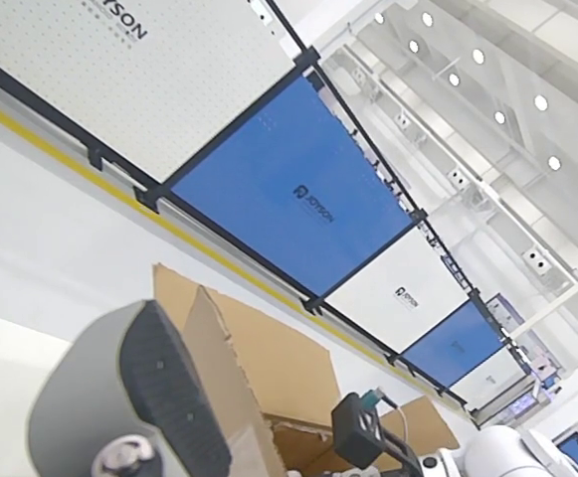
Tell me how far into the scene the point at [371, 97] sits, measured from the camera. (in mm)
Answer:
approximately 7870 millimetres
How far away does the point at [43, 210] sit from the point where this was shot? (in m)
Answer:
approximately 2.028 metres
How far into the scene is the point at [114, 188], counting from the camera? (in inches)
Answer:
approximately 102.6 inches
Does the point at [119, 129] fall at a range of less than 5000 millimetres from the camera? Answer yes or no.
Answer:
yes
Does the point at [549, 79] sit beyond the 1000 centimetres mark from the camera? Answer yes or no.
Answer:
no
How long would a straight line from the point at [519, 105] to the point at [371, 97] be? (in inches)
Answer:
approximately 91.1 inches
